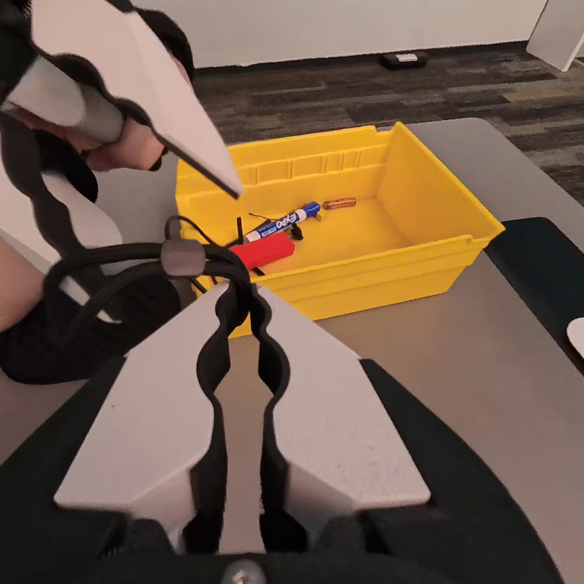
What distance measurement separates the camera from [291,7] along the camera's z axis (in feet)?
8.217

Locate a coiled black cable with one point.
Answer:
(117, 255)

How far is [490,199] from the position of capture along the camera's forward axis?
601mm

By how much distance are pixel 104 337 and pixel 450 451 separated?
37.1 centimetres

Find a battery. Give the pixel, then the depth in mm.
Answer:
(340, 203), 552 mm

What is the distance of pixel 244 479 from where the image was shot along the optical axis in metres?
0.314

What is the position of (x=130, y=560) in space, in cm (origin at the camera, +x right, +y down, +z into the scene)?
(-2.2, 3.7, 4.8)

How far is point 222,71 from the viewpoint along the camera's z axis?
2658 millimetres

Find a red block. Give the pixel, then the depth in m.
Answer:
(263, 254), 0.463 m

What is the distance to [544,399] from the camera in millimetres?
392

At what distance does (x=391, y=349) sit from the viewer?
0.415 m

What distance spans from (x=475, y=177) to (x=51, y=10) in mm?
621

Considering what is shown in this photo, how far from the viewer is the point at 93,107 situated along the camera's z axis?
0.558 feet

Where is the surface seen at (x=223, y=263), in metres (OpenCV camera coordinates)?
(-0.022, -0.008, 0.119)

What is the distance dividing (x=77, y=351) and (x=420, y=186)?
1.398 ft

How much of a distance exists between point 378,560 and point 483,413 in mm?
373

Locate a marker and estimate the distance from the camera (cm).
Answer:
(283, 224), 50.5 cm

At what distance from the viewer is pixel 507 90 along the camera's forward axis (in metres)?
2.690

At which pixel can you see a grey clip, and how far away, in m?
(183, 259), 0.112 m

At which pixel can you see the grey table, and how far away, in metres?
[438,379], 0.396 metres
